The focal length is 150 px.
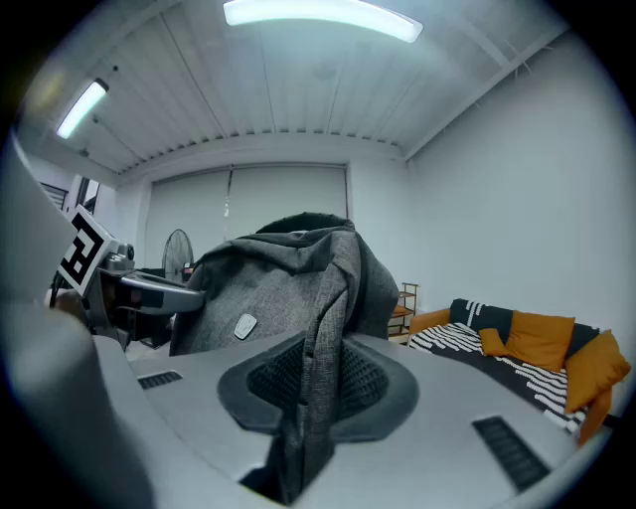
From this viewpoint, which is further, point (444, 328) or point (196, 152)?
point (196, 152)

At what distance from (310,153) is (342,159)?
0.601 metres

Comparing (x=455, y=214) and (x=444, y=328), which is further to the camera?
(x=455, y=214)

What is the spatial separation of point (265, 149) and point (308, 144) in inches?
27.93

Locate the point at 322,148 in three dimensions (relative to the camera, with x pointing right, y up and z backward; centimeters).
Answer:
(6.1, 179.6, -222.5)

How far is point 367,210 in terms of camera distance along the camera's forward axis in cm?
235.4

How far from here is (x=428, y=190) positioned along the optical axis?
2170 millimetres

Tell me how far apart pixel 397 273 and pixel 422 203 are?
1.359 meters

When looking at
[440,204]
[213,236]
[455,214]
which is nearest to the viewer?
[455,214]

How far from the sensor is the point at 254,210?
7.783 ft

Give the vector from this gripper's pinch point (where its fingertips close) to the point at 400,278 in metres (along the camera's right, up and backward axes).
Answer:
(1.401, -0.334, -2.274)

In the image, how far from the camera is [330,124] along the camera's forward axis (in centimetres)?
201.4

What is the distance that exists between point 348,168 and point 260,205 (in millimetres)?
1664

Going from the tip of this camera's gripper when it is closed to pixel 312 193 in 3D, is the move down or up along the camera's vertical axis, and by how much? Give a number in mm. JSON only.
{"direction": "up", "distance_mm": 1137}

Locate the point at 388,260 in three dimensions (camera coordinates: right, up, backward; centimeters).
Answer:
(113.5, -8.0, -236.1)

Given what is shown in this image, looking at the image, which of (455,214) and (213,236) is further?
(213,236)

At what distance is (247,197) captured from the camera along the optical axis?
2.362m

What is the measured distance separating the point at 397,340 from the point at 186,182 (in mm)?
4638

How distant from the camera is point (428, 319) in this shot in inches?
61.29

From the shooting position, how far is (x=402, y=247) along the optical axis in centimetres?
241.2

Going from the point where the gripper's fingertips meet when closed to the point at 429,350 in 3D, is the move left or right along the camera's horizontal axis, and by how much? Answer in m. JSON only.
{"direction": "right", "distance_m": 1.156}

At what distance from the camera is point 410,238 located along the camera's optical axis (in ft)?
8.013

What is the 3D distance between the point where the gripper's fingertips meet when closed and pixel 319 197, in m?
2.639

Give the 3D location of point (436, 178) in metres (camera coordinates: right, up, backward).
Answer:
(1.939, 1.278, -1.964)

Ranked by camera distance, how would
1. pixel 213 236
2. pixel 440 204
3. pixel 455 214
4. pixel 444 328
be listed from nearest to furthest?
pixel 444 328, pixel 455 214, pixel 440 204, pixel 213 236

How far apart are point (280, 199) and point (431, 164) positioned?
2.681 meters

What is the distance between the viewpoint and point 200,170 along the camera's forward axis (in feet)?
7.378
